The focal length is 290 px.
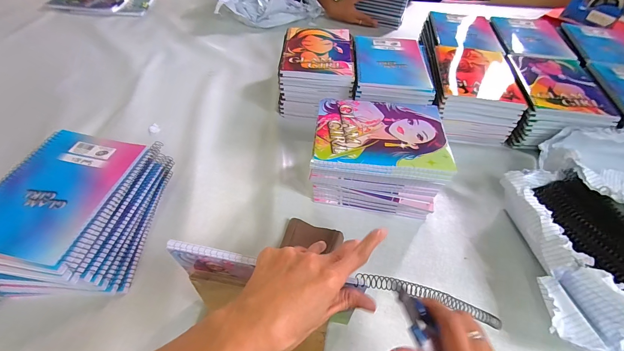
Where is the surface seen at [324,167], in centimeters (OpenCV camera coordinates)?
(1.7, -1.2, 41.0)

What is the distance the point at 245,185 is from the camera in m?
0.530

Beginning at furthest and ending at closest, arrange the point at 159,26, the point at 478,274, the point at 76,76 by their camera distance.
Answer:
the point at 159,26 → the point at 76,76 → the point at 478,274

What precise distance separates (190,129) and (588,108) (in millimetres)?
783

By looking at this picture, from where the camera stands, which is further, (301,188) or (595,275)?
(301,188)

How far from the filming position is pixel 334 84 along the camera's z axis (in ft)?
1.944

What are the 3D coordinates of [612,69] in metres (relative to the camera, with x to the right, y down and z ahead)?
(0.667, -0.235, 0.641)

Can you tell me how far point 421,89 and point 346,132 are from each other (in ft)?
0.795

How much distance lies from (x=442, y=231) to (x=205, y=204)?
0.406 meters

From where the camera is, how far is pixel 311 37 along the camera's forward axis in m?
0.673

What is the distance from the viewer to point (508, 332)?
1.293 ft

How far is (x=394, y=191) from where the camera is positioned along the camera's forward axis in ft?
1.484

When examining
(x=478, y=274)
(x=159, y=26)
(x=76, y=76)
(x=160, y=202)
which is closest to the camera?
(x=478, y=274)

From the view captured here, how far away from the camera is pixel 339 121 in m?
0.457

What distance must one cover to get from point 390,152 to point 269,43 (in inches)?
25.11

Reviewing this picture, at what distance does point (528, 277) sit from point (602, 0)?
117.3 cm

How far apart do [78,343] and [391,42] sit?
78.3 cm

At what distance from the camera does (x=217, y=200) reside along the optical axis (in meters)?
0.502

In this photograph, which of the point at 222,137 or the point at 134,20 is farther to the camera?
the point at 134,20

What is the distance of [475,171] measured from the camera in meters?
0.567

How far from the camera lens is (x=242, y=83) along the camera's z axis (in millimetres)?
734

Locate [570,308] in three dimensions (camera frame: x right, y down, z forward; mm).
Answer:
(331, 171, 369)

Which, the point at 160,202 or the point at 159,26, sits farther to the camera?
the point at 159,26
